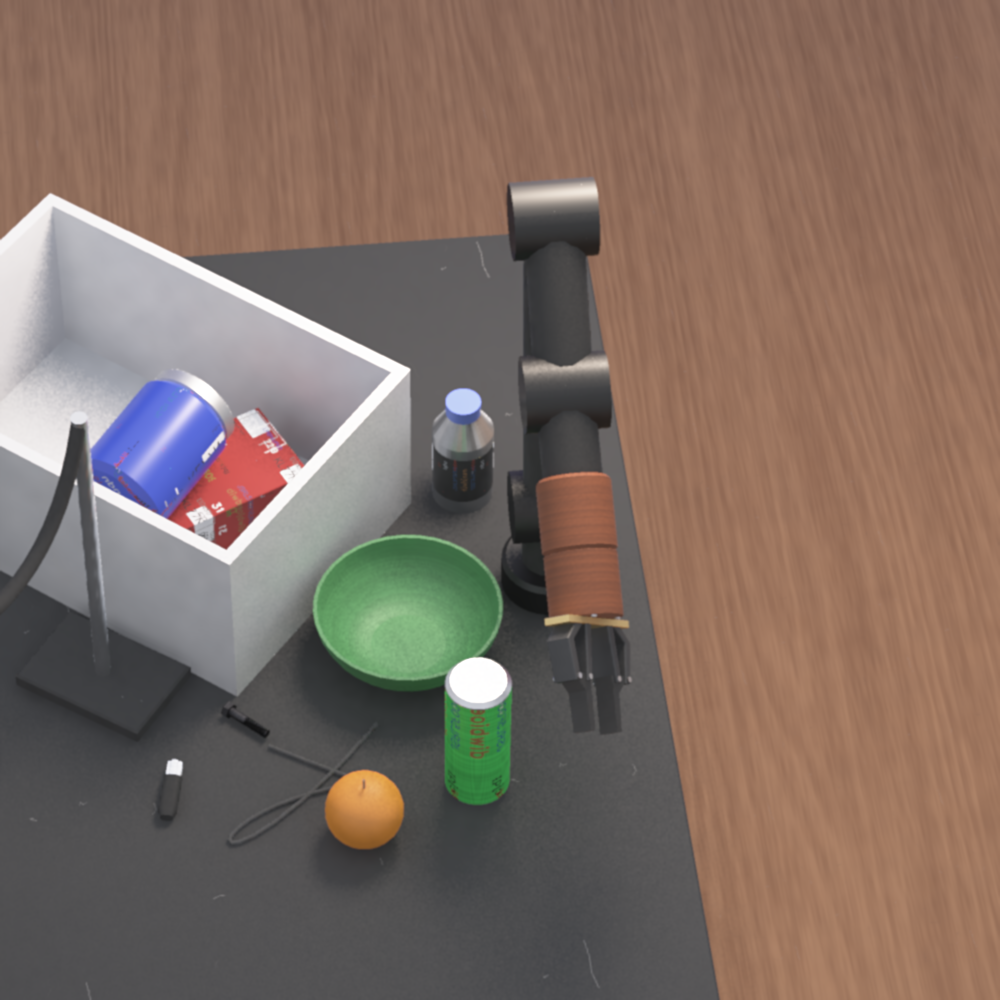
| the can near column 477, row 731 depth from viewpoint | 3.23 m |
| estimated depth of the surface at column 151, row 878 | 3.26 m |
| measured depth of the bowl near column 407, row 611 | 3.44 m |
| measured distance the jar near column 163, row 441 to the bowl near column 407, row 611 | 0.26 m |
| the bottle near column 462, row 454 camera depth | 3.46 m |
